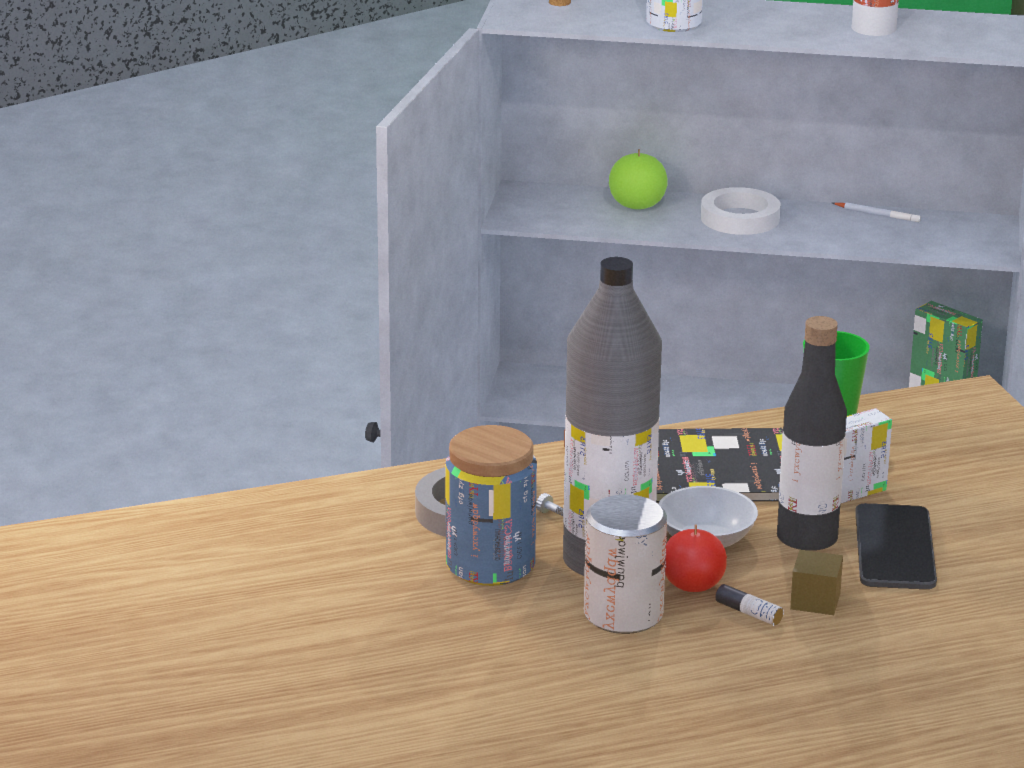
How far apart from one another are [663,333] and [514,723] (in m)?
1.709

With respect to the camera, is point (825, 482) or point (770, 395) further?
point (770, 395)

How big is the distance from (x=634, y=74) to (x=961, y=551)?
137.4cm

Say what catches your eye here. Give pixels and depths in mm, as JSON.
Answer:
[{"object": "jar", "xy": [491, 505], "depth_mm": 2560}, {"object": "can", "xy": [625, 563], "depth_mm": 2494}]

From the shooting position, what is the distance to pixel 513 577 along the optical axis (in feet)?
8.539

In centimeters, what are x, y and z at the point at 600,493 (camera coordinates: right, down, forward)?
(8.3, 10.2, 257.6)

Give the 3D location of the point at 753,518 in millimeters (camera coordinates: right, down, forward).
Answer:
(234, 130, 2662)

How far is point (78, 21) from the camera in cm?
586.0

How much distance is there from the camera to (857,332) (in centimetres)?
400.7

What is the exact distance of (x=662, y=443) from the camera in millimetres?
2839

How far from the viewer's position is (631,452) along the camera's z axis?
100.73 inches

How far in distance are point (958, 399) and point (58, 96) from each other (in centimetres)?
333.3

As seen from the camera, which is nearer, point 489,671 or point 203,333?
point 489,671

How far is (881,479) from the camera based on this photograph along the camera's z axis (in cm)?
276.7

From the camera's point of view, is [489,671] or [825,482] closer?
[489,671]

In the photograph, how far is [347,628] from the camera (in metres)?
2.538

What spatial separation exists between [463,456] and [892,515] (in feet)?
1.490

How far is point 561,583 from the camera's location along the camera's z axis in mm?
2612
